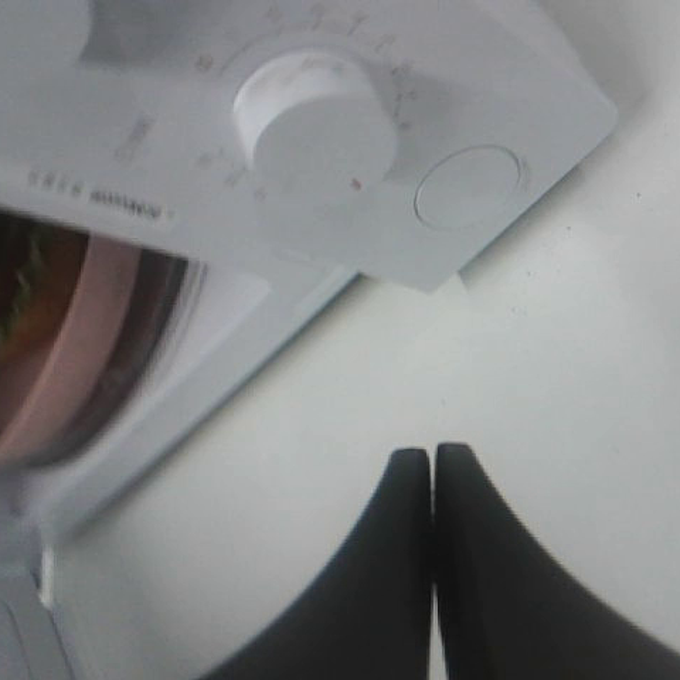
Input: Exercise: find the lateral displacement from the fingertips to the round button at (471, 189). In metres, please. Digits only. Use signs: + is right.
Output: +0.020
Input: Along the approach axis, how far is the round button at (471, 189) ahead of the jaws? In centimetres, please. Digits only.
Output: 12.2
